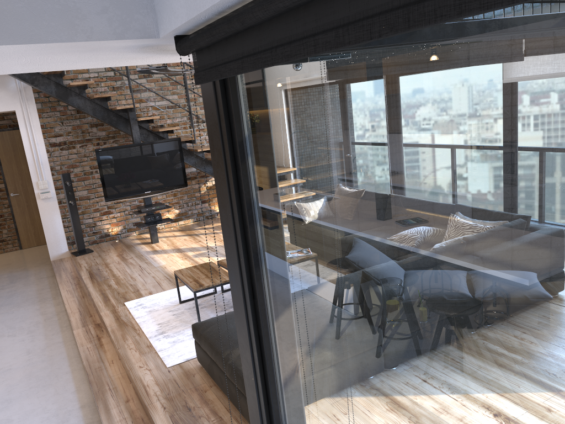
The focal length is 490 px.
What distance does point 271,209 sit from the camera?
4.09ft

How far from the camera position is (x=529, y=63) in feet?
1.85

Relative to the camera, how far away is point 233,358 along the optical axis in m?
3.05

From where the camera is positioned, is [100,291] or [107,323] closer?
[107,323]

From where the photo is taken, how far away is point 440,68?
68 centimetres

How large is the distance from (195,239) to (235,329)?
4088mm

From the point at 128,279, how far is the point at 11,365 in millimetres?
1651

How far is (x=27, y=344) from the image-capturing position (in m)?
4.90

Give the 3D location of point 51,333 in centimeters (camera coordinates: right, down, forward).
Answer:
(-240, 119, 508)

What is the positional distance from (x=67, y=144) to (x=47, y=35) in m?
6.82

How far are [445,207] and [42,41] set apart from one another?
94 cm

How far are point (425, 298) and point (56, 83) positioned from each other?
7.07 meters

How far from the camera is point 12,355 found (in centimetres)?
468

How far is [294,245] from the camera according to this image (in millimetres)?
1178

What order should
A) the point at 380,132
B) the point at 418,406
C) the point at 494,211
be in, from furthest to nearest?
the point at 418,406 → the point at 380,132 → the point at 494,211

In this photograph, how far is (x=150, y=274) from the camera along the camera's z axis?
19.6ft

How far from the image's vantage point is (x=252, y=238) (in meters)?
1.36

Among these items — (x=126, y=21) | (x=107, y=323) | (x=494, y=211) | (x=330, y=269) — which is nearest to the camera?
(x=494, y=211)

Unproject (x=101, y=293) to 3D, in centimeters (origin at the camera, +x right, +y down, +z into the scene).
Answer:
(-203, 83, 551)

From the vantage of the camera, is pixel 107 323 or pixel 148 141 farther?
pixel 148 141

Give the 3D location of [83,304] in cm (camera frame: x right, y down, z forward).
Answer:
(-225, 96, 552)

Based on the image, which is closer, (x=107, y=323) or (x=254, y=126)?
(x=254, y=126)

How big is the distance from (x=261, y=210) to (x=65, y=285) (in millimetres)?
5720
